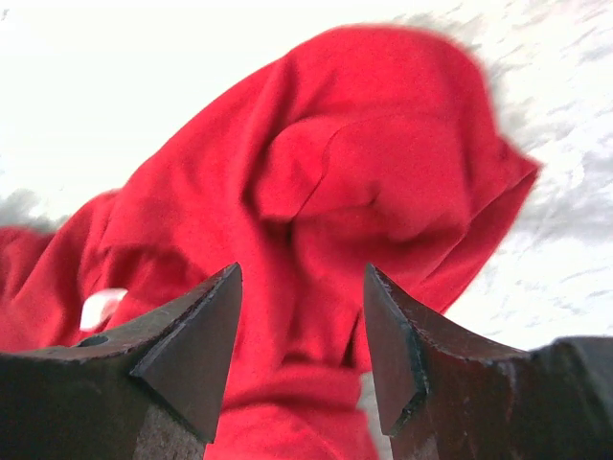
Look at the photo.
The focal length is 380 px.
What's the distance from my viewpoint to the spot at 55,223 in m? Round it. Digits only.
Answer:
0.28
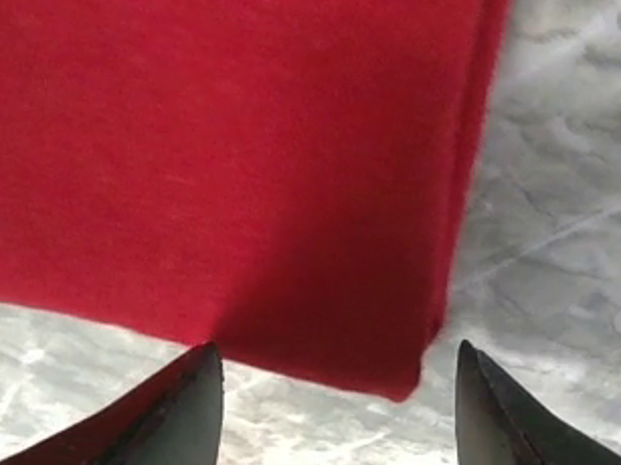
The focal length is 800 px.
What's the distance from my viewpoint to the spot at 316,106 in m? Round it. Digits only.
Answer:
0.13
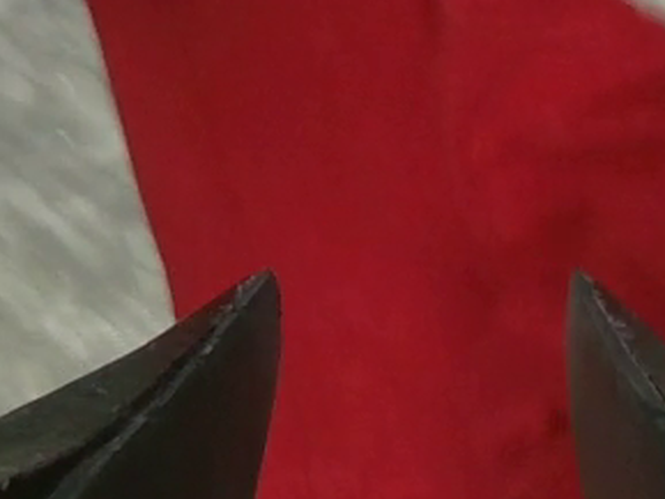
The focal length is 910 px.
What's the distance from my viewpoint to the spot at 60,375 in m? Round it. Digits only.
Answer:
0.30
